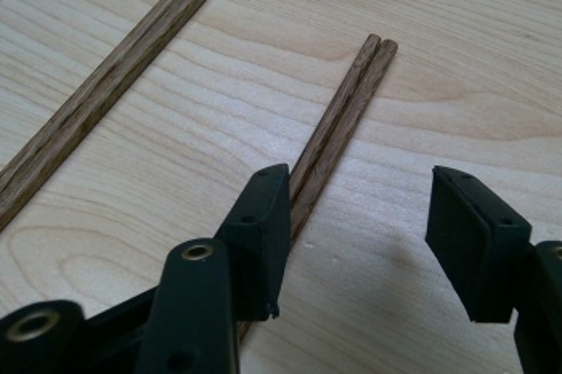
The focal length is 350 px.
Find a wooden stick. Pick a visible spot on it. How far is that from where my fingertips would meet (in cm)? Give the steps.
Where the fingertips would meet: pixel (359, 201), depth ≈ 11.2 cm
Wooden stick: pixel (26, 172), depth ≈ 12.3 cm
Ahead = object depth - fingertip depth = 12.3 - 11.2 = 1.1 cm
Right of the fingertips ≈ -11.7 cm
Down from the fingertips ≈ -1.0 cm
Straight-line distance = √(ahead² + right² + down²) = √(1.1² + (-11.7)² + (-1.0)²) = 11.8 cm
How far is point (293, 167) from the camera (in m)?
0.131
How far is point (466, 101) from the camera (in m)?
0.147
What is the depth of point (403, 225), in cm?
12.4
